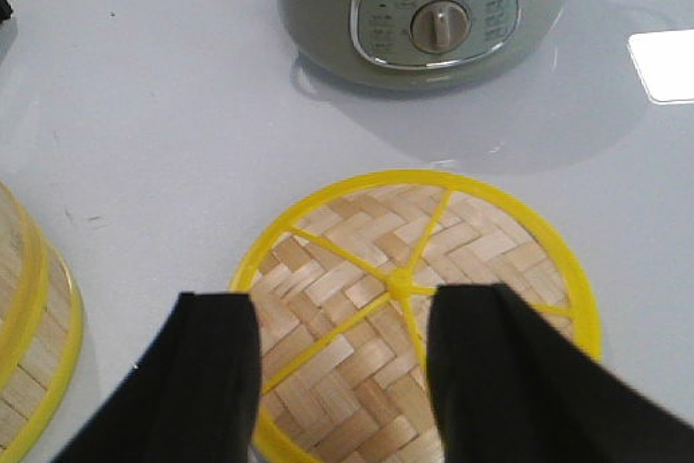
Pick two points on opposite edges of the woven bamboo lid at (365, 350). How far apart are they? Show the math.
Physical span ≈ 22.2 cm
Edges: (258, 446), (528, 207)
Apparent span = sqrt((528 - 258)^2 + (446 - 207)^2) = 361 px
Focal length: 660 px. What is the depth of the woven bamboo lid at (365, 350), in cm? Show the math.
Depth = focal length * physical span / apparent span = 660 * 22.2 / 361 = 40.6 cm
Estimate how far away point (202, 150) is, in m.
0.536
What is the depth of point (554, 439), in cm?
7.4
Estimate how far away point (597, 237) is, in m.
0.438
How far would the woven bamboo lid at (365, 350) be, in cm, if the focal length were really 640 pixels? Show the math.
Depth = focal length * physical span / apparent span = 640 * 22.2 / 361 = 39.4 cm
